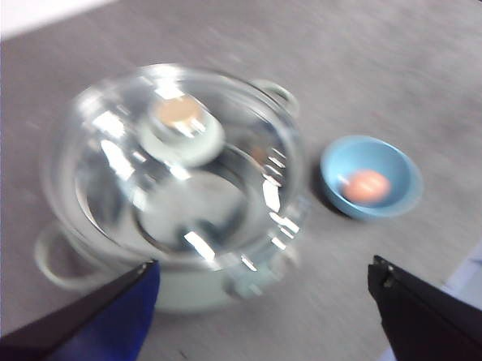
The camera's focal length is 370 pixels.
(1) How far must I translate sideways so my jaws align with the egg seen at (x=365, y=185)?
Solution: 12.7 centimetres right
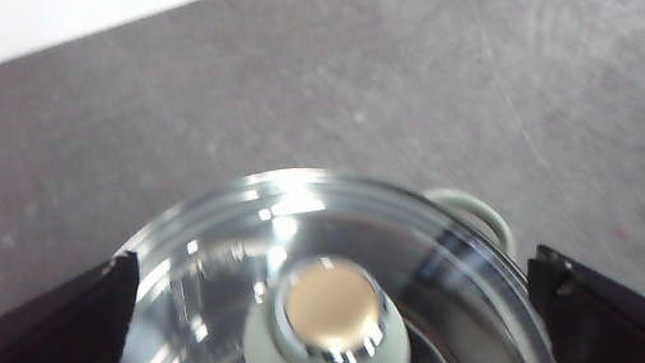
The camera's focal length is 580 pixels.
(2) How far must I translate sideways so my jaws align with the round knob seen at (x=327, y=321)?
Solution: 0.4 centimetres left
